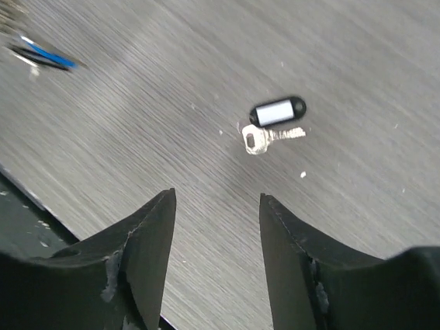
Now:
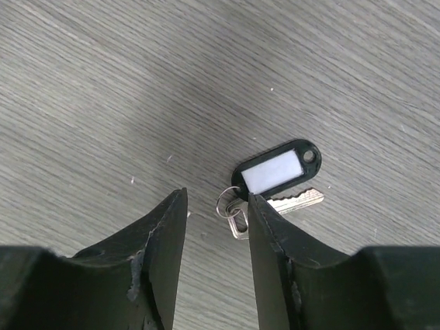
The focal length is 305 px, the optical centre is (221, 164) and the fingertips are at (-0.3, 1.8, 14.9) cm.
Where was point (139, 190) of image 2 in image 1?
[196, 113]
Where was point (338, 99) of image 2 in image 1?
[321, 76]
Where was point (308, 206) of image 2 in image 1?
[295, 140]
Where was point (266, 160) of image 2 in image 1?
[272, 105]
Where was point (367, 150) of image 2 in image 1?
[337, 109]
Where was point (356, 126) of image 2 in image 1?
[331, 93]
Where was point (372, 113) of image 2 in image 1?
[342, 87]
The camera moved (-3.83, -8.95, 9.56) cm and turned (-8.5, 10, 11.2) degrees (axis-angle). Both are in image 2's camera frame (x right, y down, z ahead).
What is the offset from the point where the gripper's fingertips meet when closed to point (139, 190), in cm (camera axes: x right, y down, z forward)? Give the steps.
Match in image 1: (196, 113)
Lens distortion: small
Corrected for the turn = (196, 113) rotated by (8.5, -10, -11.2) degrees = (124, 74)
Disparity in y = 74 - 190 = -116 px
Pixels from centre = 74 - 164 = -90 px
Depth = (focal length * move down - pixels from centre * move ahead) / disparity = (305 * (-8.95) - (-90) * 9.56) / (-116) = (-2729.75 - (-860.4)) / (-116) = -1869.35 / (-116) = 16.1 cm
Right of the camera = (x - centre x) * depth / focal length = (139 - 221) * 16.1 / 305 = -4.3 cm
Down from the camera = (y - centre y) * depth / focal length = (190 - 164) * 16.1 / 305 = 1.4 cm
Offset = (right, down, depth) - fingertips = (-4.3, 1.4, 16.1) - (-0.3, 1.8, 14.9) = (-4.0, -0.4, 1.2) cm
If I closed now, would that point be between the fingertips? maybe
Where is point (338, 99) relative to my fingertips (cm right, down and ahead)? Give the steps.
Match in image 1: (321, 76)
Lens distortion: small
Corrected for the turn = (321, 76) rotated by (8.5, -10, -11.2) degrees = (245, 16)
Disparity in x = 245 - 338 = -93 px
Pixels from centre = 245 - 221 = 24 px
Depth = (focal length * move right - pixels from centre * move ahead) / disparity = (305 * (-3.83) - 24 * 9.56) / (-93) = (-1168.15 - 229.44) / (-93) = -1397.59 / (-93) = 15.0 cm
Right of the camera = (x - centre x) * depth / focal length = (338 - 221) * 15.0 / 305 = 5.8 cm
Down from the camera = (y - centre y) * depth / focal length = (99 - 164) * 15.0 / 305 = -3.2 cm
Offset = (right, down, depth) - fingertips = (5.8, -3.2, 15.0) - (-0.3, 1.8, 14.9) = (6.1, -5.0, 0.1) cm
If I closed now, would that point be between the fingertips? no
